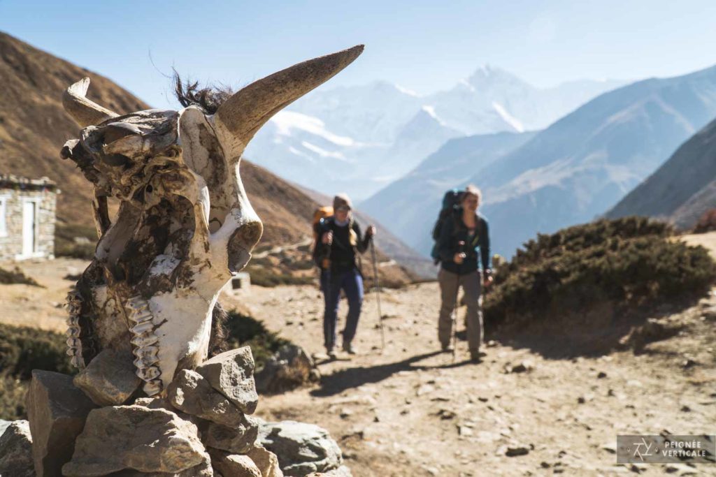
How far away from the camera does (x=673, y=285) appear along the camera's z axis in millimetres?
7965

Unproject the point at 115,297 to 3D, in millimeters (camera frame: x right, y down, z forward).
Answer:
(-1142, 277, 2424)

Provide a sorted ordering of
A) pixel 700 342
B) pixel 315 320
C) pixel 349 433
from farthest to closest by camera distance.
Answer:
pixel 315 320 > pixel 700 342 > pixel 349 433

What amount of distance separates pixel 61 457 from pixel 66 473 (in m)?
0.18

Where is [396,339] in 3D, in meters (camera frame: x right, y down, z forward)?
(0.71, 1.87, 9.48)

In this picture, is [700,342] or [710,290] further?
[710,290]

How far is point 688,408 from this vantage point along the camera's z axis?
5.09 metres

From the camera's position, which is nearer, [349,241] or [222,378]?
[222,378]

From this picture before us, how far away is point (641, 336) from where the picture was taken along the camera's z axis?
722cm

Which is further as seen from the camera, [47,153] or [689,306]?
[47,153]

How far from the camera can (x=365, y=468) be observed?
14.1 ft

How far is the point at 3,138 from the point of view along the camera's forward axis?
41156 mm

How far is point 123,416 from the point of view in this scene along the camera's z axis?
7.17ft

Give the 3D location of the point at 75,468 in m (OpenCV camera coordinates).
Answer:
(-1.16, 0.95, 2.11)

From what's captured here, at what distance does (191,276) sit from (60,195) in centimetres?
4518

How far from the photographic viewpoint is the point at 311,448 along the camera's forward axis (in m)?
3.34

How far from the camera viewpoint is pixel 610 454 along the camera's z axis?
14.4ft

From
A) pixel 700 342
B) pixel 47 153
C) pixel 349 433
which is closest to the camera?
pixel 349 433

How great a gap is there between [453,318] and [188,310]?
629cm

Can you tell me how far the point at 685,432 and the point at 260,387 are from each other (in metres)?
4.57

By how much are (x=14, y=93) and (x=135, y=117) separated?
182 feet

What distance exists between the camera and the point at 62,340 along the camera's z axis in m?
7.32

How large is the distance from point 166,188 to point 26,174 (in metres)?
42.8
